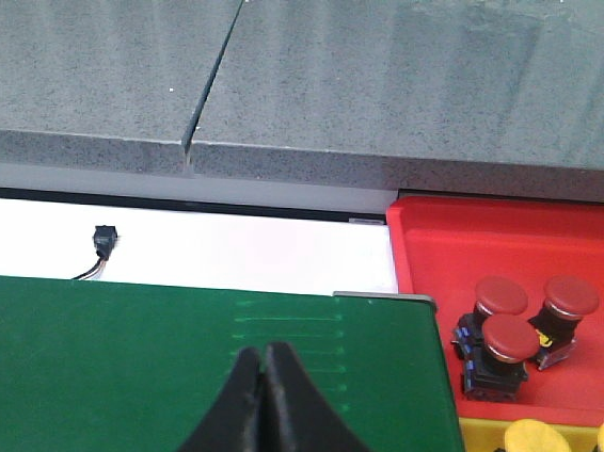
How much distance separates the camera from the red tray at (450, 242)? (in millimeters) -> 554mm
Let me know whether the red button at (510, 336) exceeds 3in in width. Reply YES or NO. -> NO
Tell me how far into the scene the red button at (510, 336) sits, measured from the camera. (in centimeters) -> 36.8cm
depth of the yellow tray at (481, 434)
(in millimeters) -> 375mm
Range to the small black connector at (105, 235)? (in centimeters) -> 53.7cm
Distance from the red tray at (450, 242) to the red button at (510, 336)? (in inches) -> 7.8in
